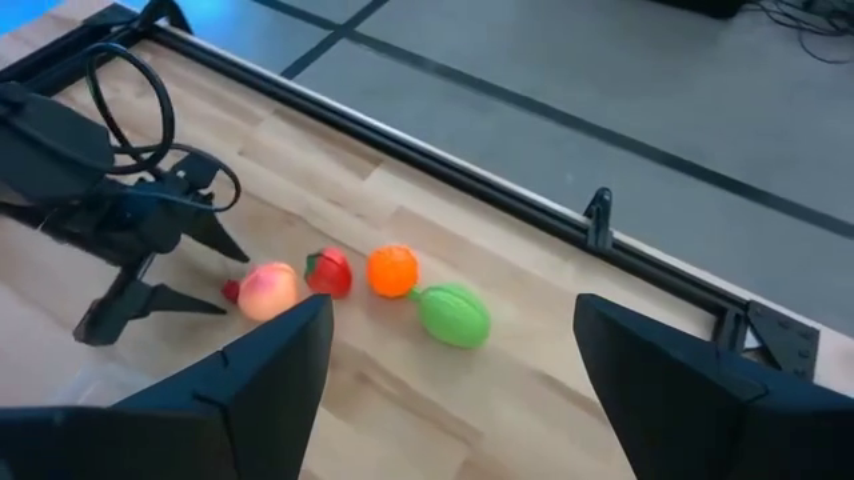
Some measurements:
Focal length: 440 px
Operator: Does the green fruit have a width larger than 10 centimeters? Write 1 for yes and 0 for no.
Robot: 0
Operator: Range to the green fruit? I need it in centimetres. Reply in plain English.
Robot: I'd say 39 centimeters.
